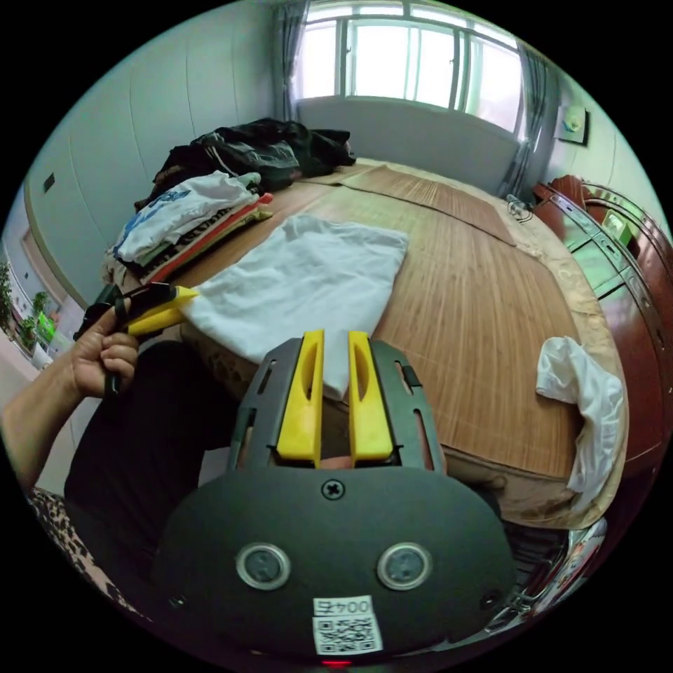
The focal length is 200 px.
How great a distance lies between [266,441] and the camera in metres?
0.06

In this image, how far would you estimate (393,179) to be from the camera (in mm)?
772

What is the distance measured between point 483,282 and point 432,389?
0.32 m

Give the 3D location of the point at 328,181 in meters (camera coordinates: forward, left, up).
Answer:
(0.696, 0.049, 0.712)

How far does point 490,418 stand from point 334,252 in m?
0.39

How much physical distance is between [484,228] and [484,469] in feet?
2.62

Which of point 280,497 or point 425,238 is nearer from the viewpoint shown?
point 280,497

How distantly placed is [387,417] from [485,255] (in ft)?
2.02

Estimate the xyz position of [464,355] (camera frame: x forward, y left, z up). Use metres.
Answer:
(0.267, -0.194, -0.020)

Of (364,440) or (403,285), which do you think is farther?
(403,285)

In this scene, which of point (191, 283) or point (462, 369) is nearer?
point (462, 369)

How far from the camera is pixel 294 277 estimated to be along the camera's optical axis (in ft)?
1.06

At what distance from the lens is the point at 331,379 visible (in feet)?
0.72

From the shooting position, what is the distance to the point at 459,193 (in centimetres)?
78.7

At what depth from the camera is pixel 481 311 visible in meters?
0.32

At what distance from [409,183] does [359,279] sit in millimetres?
890

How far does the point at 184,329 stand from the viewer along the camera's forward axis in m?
0.29

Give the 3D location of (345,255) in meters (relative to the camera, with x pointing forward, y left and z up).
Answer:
(0.362, -0.012, 0.170)

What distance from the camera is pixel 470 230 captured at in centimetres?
51.9

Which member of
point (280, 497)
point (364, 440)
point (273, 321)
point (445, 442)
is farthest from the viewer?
point (273, 321)

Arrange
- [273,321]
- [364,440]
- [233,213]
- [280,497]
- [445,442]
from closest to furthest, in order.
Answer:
[280,497] → [364,440] → [445,442] → [273,321] → [233,213]

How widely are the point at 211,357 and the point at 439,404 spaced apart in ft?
1.16

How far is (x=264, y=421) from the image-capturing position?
6.8 centimetres
